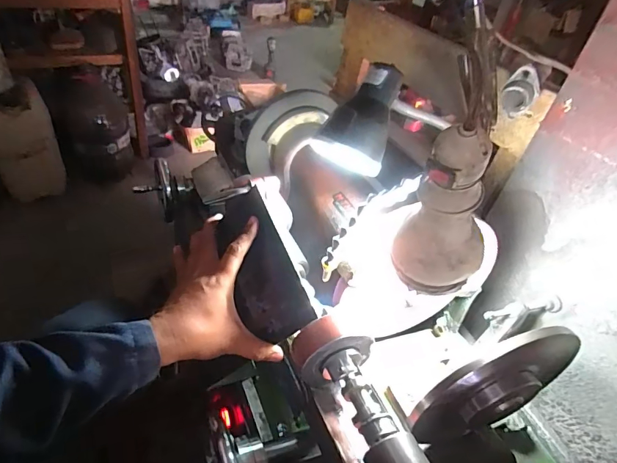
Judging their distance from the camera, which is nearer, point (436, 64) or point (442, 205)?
point (442, 205)

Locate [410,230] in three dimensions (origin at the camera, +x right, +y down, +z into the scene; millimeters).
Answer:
(79, 0, 351)

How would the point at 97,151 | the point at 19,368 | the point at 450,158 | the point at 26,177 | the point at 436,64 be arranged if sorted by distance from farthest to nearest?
the point at 97,151 > the point at 26,177 > the point at 436,64 > the point at 19,368 > the point at 450,158

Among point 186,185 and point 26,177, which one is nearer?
point 186,185

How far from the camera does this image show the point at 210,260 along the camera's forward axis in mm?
461

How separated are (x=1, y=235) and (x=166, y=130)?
0.917 metres

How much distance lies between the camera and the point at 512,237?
2.325 feet

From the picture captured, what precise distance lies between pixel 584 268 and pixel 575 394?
184mm

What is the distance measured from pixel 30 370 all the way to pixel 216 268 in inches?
7.95

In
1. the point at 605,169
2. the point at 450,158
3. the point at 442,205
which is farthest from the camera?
the point at 605,169

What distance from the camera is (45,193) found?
154.6 cm

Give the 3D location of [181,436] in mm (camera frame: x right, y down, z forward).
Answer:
(-266, 427, 814)

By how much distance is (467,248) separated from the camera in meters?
0.348

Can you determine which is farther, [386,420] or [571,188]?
[571,188]

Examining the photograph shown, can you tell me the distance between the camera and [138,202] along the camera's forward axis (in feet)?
5.369

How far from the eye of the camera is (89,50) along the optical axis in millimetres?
1636

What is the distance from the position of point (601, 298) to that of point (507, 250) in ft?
0.490

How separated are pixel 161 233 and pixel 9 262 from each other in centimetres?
53.8

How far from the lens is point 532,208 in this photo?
674mm

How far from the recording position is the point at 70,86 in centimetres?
163.0

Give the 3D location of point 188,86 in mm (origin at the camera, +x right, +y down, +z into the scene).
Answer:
(-645, -757, 2204)

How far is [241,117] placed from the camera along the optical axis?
79.6cm

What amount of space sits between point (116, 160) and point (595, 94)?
5.301 ft
